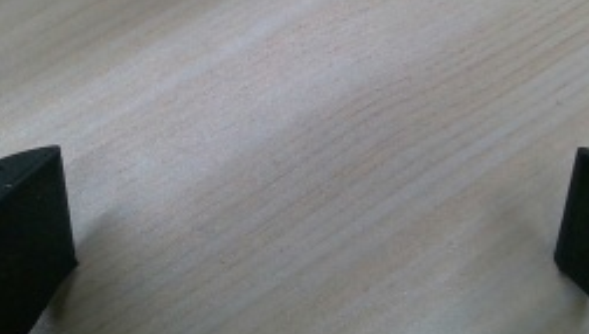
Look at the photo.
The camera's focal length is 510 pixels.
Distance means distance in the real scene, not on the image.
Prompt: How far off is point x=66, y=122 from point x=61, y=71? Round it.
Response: 0.02 metres

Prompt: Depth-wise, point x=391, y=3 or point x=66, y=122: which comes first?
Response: point x=66, y=122

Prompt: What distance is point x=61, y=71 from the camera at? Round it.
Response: 0.16 metres

